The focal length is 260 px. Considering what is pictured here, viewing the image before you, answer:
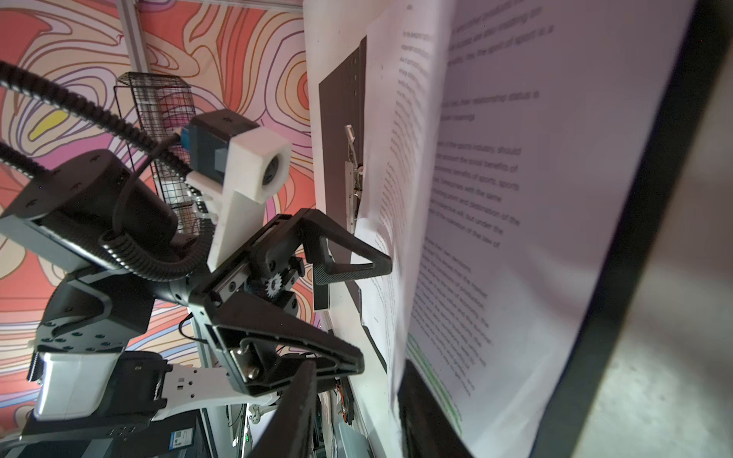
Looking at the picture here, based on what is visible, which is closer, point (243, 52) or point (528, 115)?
point (528, 115)

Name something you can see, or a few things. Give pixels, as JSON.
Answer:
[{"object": "green-highlighted passage", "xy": [430, 374]}, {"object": "metal clip bar", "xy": [353, 178]}]

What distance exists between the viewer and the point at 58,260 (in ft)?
0.525

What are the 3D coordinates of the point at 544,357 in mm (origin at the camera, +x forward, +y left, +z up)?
(99, -74, -47)

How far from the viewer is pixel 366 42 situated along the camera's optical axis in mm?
241

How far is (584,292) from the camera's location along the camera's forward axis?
8.3cm

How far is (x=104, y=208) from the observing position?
0.501ft

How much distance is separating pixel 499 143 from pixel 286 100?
69.2 cm

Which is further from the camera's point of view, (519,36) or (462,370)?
(462,370)

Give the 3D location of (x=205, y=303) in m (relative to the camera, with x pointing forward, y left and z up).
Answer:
(0.141, 0.081, -0.039)

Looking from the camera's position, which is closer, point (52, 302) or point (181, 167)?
point (181, 167)

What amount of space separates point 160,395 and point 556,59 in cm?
53.9

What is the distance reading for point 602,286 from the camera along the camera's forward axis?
0.079m

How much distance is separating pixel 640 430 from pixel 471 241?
78mm

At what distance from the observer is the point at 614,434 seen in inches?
3.12

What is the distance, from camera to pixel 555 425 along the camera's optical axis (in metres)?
0.097

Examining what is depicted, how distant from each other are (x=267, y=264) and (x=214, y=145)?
2.98 inches

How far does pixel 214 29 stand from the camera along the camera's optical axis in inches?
24.10
